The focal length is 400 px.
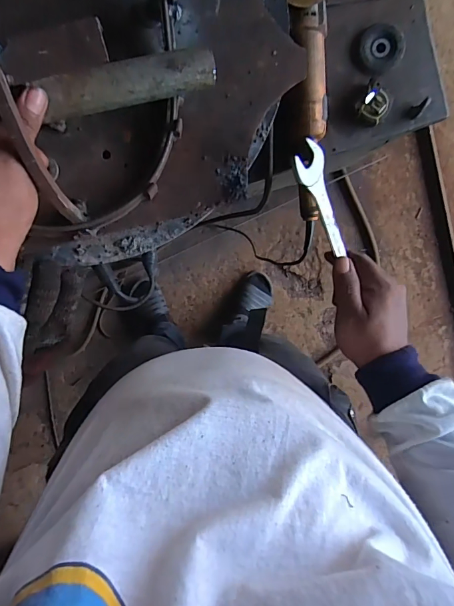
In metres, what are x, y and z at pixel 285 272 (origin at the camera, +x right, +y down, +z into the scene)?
(0.183, -0.096, 1.230)

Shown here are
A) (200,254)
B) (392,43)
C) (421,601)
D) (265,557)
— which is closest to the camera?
(421,601)

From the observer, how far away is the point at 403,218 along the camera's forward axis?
48.55 inches

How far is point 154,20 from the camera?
358mm

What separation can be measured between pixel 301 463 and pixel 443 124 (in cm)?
135.8

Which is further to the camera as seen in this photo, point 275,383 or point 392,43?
point 392,43

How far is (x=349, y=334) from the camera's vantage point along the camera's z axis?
37.7 centimetres

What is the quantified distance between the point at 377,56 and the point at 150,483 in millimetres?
745

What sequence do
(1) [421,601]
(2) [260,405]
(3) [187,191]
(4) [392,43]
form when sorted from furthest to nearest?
1. (4) [392,43]
2. (3) [187,191]
3. (2) [260,405]
4. (1) [421,601]

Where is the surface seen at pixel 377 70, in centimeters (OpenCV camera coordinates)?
(25.4, -39.0, 66.6)

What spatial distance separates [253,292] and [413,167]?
0.618m

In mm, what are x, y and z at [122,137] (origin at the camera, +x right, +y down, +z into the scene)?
(-97, -154, 367)

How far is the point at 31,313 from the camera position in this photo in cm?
38.5

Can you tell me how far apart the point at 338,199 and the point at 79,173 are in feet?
3.217

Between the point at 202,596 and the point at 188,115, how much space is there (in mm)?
361

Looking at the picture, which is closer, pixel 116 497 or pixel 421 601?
pixel 421 601

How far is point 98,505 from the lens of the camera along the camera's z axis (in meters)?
0.183

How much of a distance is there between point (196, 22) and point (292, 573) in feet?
1.409

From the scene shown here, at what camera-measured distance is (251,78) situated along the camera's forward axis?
37.2 centimetres

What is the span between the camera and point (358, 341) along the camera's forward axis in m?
0.374

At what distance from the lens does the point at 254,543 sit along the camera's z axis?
192mm

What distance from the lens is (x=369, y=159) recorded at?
120.2 cm
